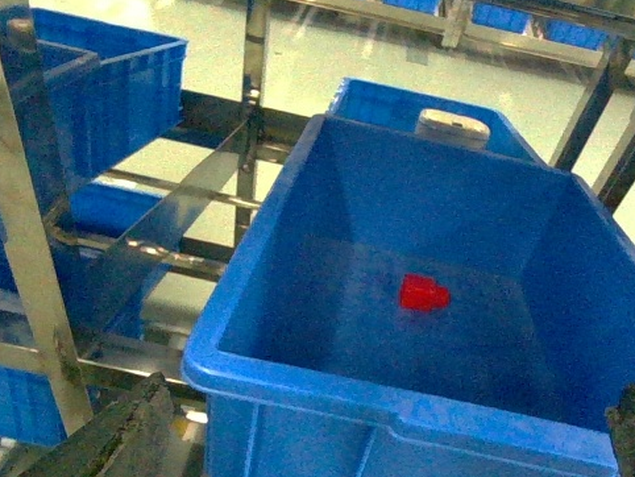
What's the as-the-crow-flies distance from the red block to the steel rack post? Tell me briefly.
=> Close to 43.8 centimetres.
check: width of the red block < 2 centimetres?
=> Nope
Which of these is closer to the viewer: the red block or the steel rack post? Answer in a sentence.
=> That would be the steel rack post.
Can you estimate how long the red block is? Tell me briefly.
=> Maybe 6.6 centimetres.
